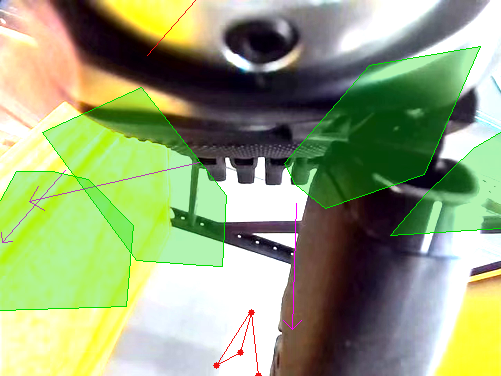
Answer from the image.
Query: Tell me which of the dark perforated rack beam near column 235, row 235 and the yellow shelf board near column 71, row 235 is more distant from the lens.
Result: the dark perforated rack beam
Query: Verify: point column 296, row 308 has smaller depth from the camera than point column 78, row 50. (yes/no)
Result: no
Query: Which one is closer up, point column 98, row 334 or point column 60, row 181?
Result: point column 60, row 181
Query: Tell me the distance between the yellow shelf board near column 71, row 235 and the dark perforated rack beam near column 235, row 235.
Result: 46.2 cm
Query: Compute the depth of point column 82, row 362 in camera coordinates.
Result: 34.9 cm
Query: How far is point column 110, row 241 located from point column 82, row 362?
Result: 21.3 cm
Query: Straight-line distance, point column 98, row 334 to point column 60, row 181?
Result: 33.9 cm
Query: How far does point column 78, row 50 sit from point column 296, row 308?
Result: 7.5 cm
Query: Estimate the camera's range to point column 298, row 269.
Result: 6.7 cm
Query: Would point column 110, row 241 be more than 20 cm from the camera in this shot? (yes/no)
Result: yes
